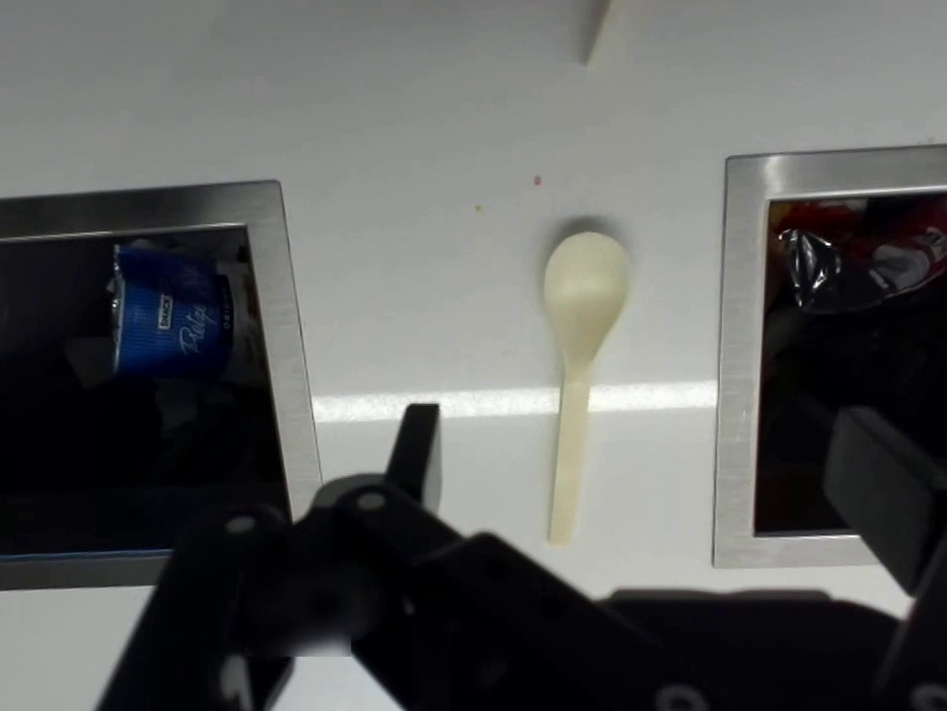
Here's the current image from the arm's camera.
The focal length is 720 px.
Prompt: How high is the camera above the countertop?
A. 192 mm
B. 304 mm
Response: B

